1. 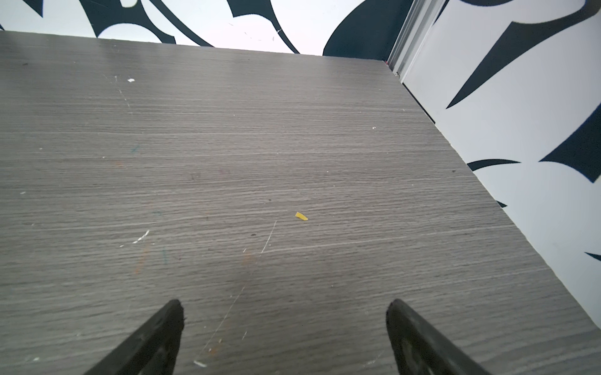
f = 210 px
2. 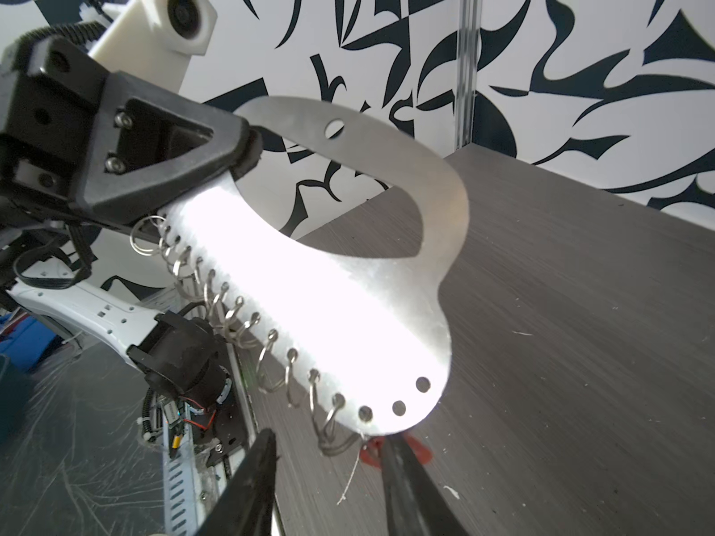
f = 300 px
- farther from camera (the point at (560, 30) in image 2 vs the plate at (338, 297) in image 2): The point at (560, 30) in image 2.
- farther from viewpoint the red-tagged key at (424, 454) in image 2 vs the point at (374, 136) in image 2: The point at (374, 136) in image 2.
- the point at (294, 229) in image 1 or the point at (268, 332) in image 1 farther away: The point at (294, 229) in image 1.
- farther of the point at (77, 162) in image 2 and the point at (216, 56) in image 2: The point at (216, 56) in image 2.
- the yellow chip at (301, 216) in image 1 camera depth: 182 millimetres.
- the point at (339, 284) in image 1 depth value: 152 millimetres.
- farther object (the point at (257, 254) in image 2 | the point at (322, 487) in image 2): The point at (322, 487) in image 2.
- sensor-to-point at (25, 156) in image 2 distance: 119 millimetres.
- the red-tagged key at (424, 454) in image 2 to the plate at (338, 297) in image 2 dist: 47 millimetres.
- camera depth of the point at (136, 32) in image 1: 346 millimetres.
